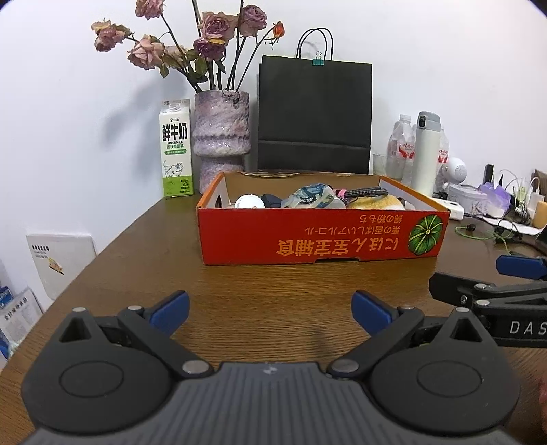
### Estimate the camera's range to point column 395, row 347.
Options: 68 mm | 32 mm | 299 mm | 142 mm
68 mm

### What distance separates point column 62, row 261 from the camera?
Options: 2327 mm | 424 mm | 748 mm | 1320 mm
748 mm

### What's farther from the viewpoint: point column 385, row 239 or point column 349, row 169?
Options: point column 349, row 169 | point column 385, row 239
point column 349, row 169

